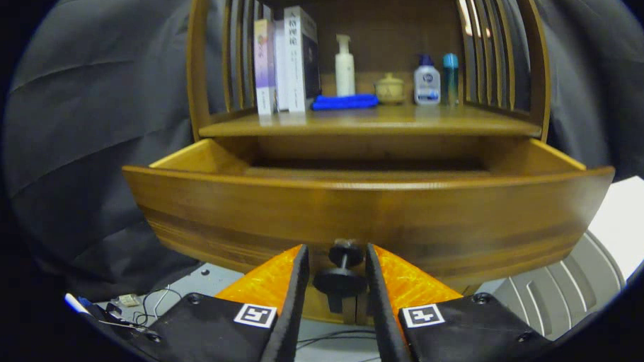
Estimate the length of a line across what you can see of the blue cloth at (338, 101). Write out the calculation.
Actual size ≈ 13.2 cm
Opposite edges: (312, 103), (378, 100)
Size in the image = √((378 - 312)² + (103 - 100)²) = 66 px
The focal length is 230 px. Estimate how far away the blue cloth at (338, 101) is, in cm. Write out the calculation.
Distance from the camera = focal length · actual size / size in the image = 230 · 13.2 / 66 = 46.0 cm
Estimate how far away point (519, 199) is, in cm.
13.2
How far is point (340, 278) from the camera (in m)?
0.117
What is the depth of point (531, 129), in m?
0.238
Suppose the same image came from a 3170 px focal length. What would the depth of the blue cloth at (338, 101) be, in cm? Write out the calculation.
Distance from the camera = focal length · actual size / size in the image = 3170 · 13.2 / 66 = 634.0 cm
